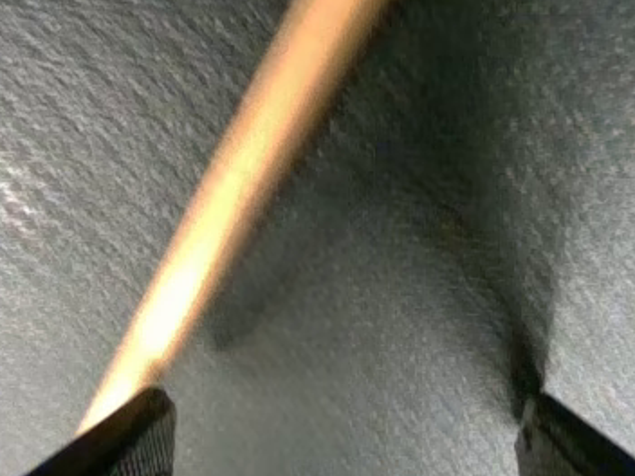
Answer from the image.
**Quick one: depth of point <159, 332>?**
About 10.2 cm

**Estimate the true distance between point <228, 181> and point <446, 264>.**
About 3.4 cm

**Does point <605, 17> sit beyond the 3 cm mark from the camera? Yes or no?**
Yes

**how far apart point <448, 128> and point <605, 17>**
About 2.3 cm

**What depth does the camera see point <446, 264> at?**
About 8.7 cm

